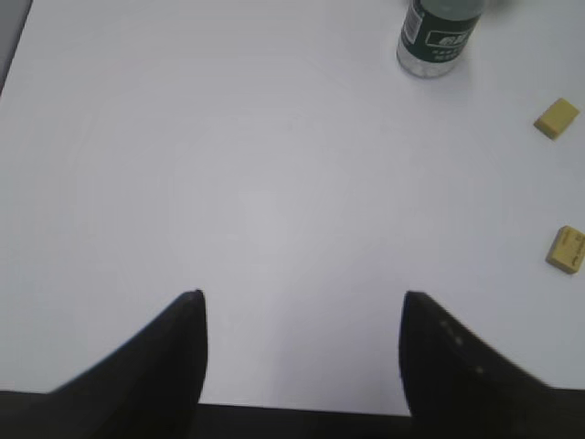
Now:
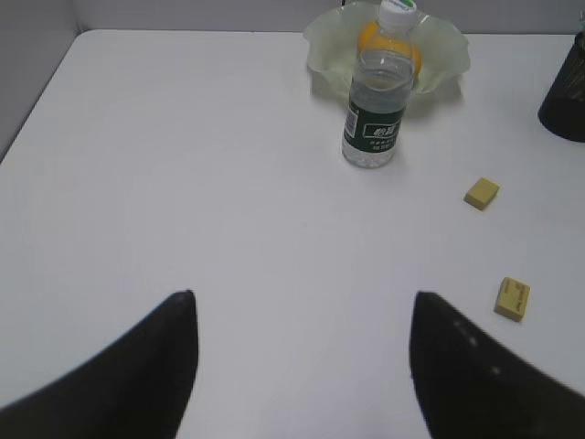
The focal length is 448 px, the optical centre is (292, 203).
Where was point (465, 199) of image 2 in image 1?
[536, 125]
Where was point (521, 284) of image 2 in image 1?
[582, 236]
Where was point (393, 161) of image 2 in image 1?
[457, 69]
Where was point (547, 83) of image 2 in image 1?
out of view
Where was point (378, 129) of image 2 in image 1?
[446, 38]
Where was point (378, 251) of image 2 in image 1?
[427, 187]
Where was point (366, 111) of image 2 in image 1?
[434, 15]
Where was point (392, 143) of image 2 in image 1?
[459, 51]
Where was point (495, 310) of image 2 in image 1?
[547, 260]
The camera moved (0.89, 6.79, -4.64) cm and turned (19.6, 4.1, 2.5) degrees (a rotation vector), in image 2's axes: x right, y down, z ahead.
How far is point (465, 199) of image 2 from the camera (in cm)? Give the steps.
In image 1: (536, 125)
Lens distortion: small
Without the rotation = (536, 125) rotated by (-19.6, -4.1, -2.5) degrees = (495, 270)
Disparity in y = 270 - 199 = 71 px
Pixels from centre = 270 - 203 = 67 px
Depth = (focal length · move down - pixels from centre · move ahead) / disparity = (448 · 6.79 - 67 · (-4.64)) / 71 = (3041.92 - (-310.88)) / 71 = 3352.8 / 71 = 47.2 cm
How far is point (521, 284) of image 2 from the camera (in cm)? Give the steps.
In image 1: (582, 236)
Lens distortion: small
Without the rotation = (582, 236) rotated by (-19.6, -4.1, -2.5) degrees = (564, 382)
Disparity in y = 382 - 284 = 98 px
Pixels from centre = 382 - 203 = 179 px
Depth = (focal length · move down - pixels from centre · move ahead) / disparity = (448 · 6.79 - 179 · (-4.64)) / 98 = (3041.92 - (-830.56)) / 98 = 3872.48 / 98 = 39.5 cm
